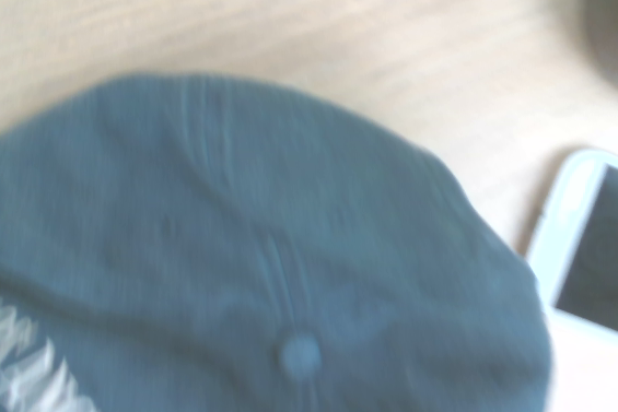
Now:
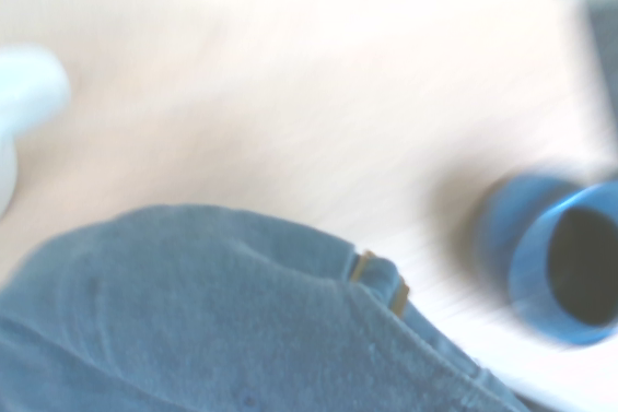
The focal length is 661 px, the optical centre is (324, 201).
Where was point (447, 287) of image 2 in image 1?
[562, 74]
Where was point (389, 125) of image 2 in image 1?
out of view
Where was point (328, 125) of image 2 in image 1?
out of view
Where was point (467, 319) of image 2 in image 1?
[588, 117]
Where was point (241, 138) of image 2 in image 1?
out of view
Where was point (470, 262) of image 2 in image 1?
[594, 38]
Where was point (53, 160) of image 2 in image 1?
out of view
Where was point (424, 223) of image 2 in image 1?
out of view
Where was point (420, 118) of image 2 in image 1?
out of view
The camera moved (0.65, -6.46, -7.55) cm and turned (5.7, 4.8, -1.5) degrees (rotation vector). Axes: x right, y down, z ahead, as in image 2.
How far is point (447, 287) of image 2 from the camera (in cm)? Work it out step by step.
Match in image 1: (562, 74)
Lens distortion: small
With the camera's turn undone = (562, 74) rotated by (-5.7, -4.8, 1.5) degrees = (501, 149)
Disparity in y = 149 - 287 = -138 px
Pixels from centre = 149 - 201 = -52 px
Depth = (focal length · move down - pixels from centre · move ahead) / disparity = (661 · (-6.46) - (-52) · (-7.55)) / (-138) = (-4270.06 - 392.6) / (-138) = -4662.66 / (-138) = 33.8 cm
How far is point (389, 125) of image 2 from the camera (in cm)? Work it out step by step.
Match in image 1: out of view, so can't triangulate
Estimated depth ≈ 32.9 cm
